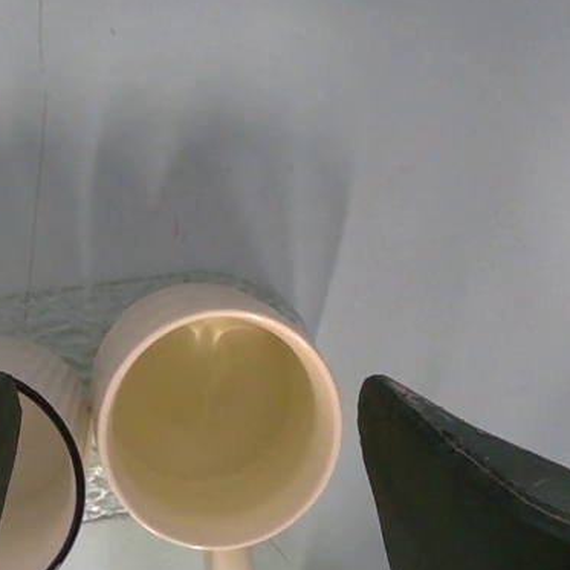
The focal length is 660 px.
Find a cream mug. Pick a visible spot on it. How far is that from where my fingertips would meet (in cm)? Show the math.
Where the fingertips would meet: pixel (186, 387), depth ≈ 14.9 cm
Cream mug: pixel (217, 401), depth ≈ 31.9 cm
Forward = object depth - fingertip depth = 31.9 - 14.9 = 17.0 cm
Right of the fingertips ≈ 1.5 cm
Down from the fingertips ≈ 2.6 cm
Distance = √(forward² + right² + down²) = √(17.0² + 1.5² + 2.6²) = 17.3 cm
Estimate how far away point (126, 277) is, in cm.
31.7
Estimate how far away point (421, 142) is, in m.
0.32
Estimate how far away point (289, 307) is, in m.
0.32
